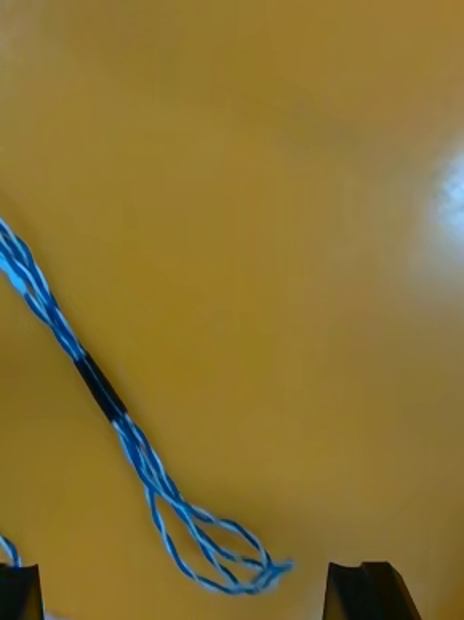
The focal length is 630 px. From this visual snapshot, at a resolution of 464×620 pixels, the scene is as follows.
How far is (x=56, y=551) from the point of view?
0.181 meters

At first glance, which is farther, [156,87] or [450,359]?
[450,359]

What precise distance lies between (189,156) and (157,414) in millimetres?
70

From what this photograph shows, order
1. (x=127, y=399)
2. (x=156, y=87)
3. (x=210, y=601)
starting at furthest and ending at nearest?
(x=210, y=601) → (x=127, y=399) → (x=156, y=87)

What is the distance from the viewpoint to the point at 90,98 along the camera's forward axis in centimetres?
15.0

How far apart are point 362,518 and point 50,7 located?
0.531ft

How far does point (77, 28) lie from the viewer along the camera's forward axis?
14.6 cm

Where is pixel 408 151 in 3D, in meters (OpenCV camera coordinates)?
(0.045, -0.041, 0.163)

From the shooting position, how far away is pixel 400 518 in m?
0.192

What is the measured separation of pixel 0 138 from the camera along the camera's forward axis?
0.492 ft

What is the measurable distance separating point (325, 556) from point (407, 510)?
1.08 inches

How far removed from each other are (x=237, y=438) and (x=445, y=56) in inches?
4.46

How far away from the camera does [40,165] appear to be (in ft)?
0.501

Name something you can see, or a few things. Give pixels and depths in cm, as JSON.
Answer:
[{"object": "yellow bin", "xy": [373, 116], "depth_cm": 16.0}]

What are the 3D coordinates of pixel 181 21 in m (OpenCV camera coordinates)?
(-0.012, -0.070, 0.148)

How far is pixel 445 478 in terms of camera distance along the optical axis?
19.0 centimetres

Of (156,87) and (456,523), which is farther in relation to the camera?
(456,523)

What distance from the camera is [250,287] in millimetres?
167
